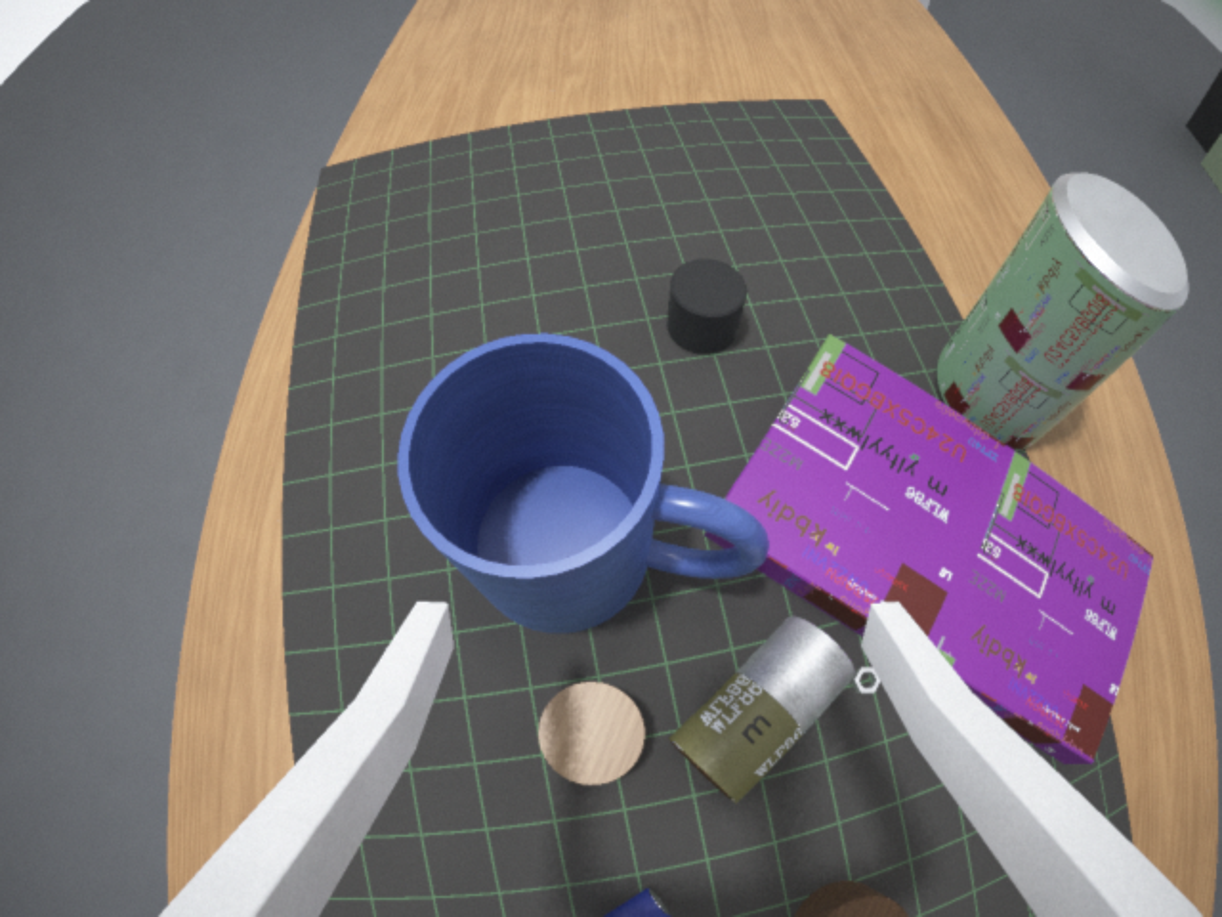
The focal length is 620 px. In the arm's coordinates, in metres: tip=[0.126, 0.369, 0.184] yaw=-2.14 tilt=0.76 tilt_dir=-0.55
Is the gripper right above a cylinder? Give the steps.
Cylinder: at (590, 732)
Spot straight below the gripper: (644, 677)
Error right in the image ≈ -0.018 m
Error up in the image ≈ -0.021 m
Image right, in the arm's axes = (cos(yaw), sin(yaw)) = (cos(-2.14), sin(-2.14)) = (-0.539, -0.842)
Image up, in the arm's axes = (-sin(yaw), cos(yaw)) = (0.842, -0.539)
Move = error right × image right + error up × image up = -0.018 × (-0.539, -0.842) + (-0.021) × (0.842, -0.539) = (-0.008, 0.026) m
New position = tip + move = (0.126, 0.369) + (-0.008, 0.026) = (0.118, 0.395) m
Distance to move = √((-0.008)² + 0.026²) = 0.027 m
Lined up (within 0.02 m)? 0.027 ≥ 0.02, so no
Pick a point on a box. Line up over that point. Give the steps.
Box: at (948, 545)
Spot straight below the gripper: (644, 677)
Error right in the image ≈ 0.120 m
Error up in the image ≈ 0.043 m
Image right, in the arm's axes = (cos(yaw), sin(yaw)) = (cos(-2.14), sin(-2.14)) = (-0.539, -0.842)
Image up, in the arm's axes = (-sin(yaw), cos(yaw)) = (0.842, -0.539)
Move = error right × image right + error up × image up = 0.120 × (-0.539, -0.842) + 0.043 × (0.842, -0.539) = (-0.028, -0.124) m
New position = tip + move = (0.126, 0.369) + (-0.028, -0.124) = (0.098, 0.245) m
Distance to move = √((-0.028)² + (-0.124)²) = 0.127 m
Already lined up (within 0.02 m)? 0.127 ≥ 0.02, so no
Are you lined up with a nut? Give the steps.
Nut: at (873, 681)
Spot straight below the gripper: (644, 677)
Error right in the image ≈ 0.089 m
Error up in the image ≈ -0.005 m
Image right, in the arm's axes = (cos(yaw), sin(yaw)) = (cos(-2.14), sin(-2.14)) = (-0.539, -0.842)
Image up, in the arm's axes = (-sin(yaw), cos(yaw)) = (0.842, -0.539)
Move = error right × image right + error up × image up = 0.089 × (-0.539, -0.842) + (-0.005) × (0.842, -0.539) = (-0.052, -0.072) m
New position = tip + move = (0.126, 0.369) + (-0.052, -0.072) = (0.074, 0.297) m
Distance to move = √((-0.052)² + (-0.072)²) = 0.089 m
Lined up (within 0.02 m)? 0.089 ≥ 0.02, so no
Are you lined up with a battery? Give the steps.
Battery: at (764, 707)
Spot straight below the gripper: (644, 677)
Error right in the image ≈ 0.038 m
Error up in the image ≈ -0.013 m
Image right, in the arm's axes = (cos(yaw), sin(yaw)) = (cos(-2.14), sin(-2.14)) = (-0.539, -0.842)
Image up, in the arm's axes = (-sin(yaw), cos(yaw)) = (0.842, -0.539)
Move = error right × image right + error up × image up = 0.038 × (-0.539, -0.842) + (-0.013) × (0.842, -0.539) = (-0.031, -0.025) m
New position = tip + move = (0.126, 0.369) + (-0.031, -0.025) = (0.095, 0.344) m
Distance to move = √((-0.031)² + (-0.025)²) = 0.040 m
Lined up (within 0.02 m)? 0.040 ≥ 0.02, so no
